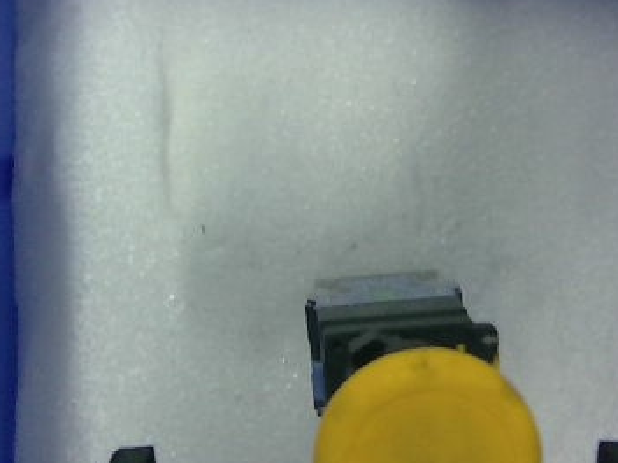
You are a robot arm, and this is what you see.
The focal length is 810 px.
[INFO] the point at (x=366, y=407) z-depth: 14.1cm
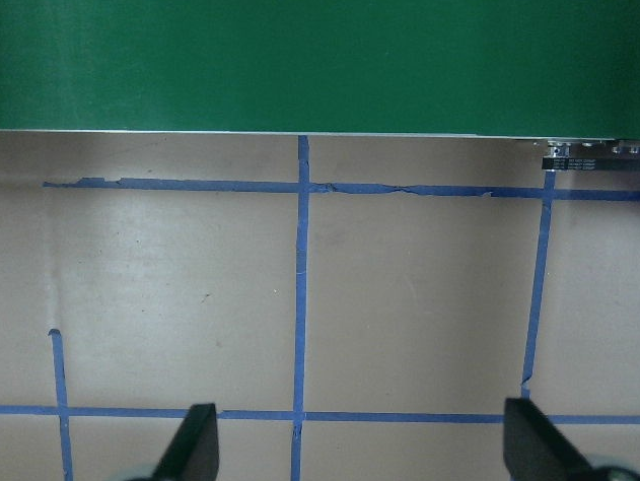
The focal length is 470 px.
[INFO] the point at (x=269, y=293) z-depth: 46.5cm
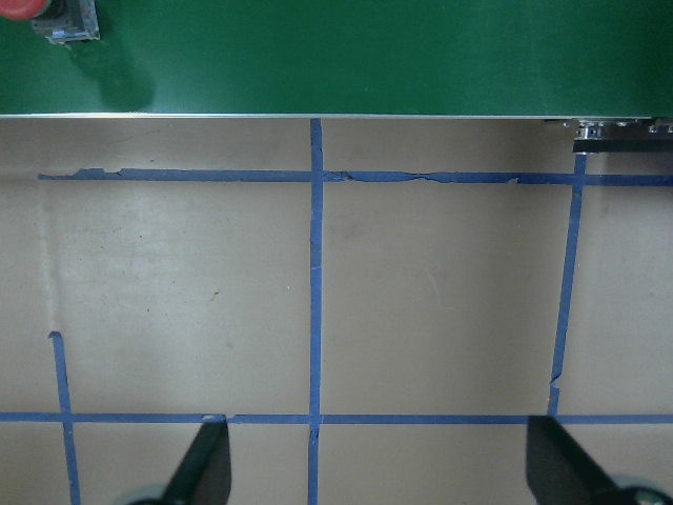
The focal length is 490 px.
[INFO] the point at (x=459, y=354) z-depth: 46.8cm
